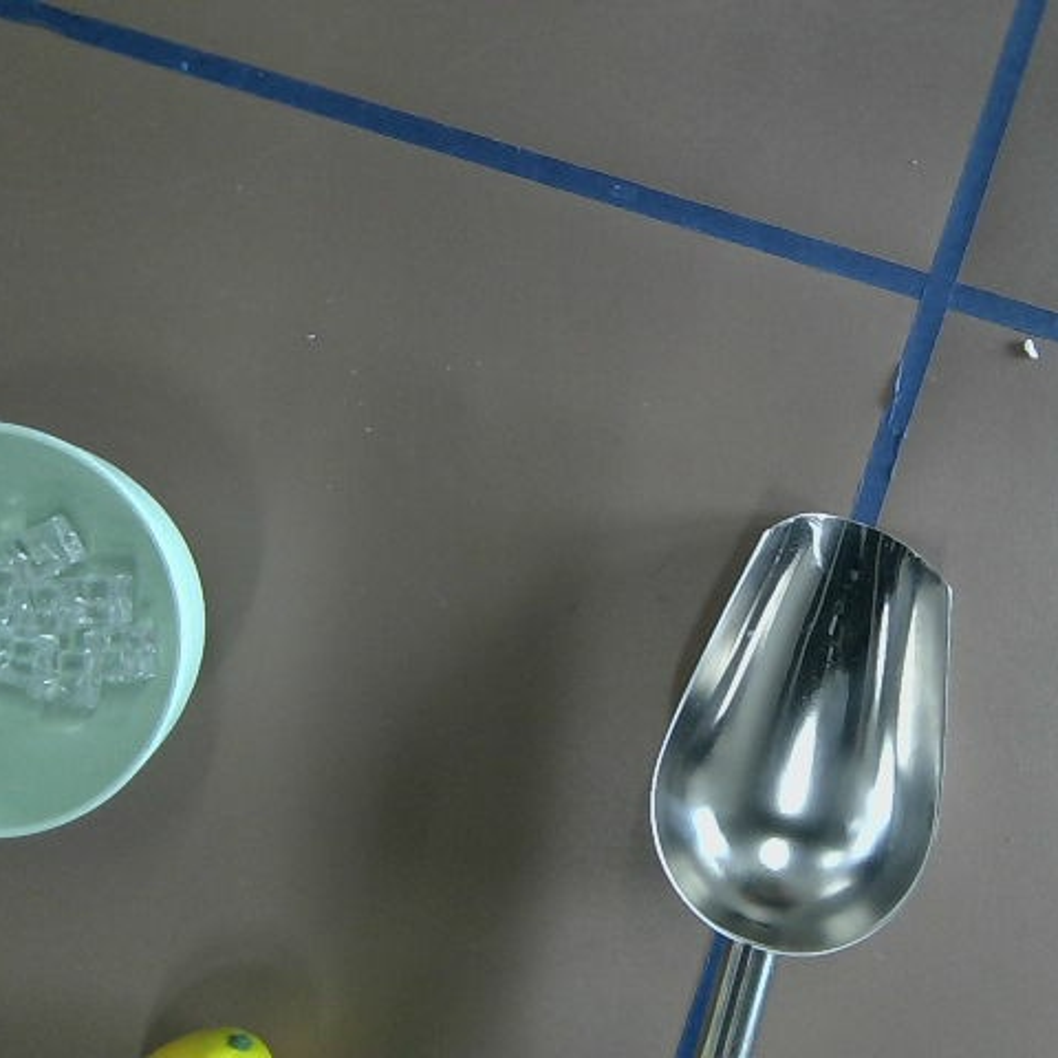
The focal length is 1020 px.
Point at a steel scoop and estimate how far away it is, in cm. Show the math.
Position in the image: (796, 783)
Edges: (776, 954), (828, 516)
Size in pixels = sqrt((828 - 776)^2 + (954 - 516)^2) = 441 px
True size: about 15.5 cm
Depth = focal length * true size / size in pixels = 1020 * 15.5 / 441 = 35.9 cm
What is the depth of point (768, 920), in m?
0.356
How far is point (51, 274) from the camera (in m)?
0.378
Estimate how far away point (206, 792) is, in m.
0.385
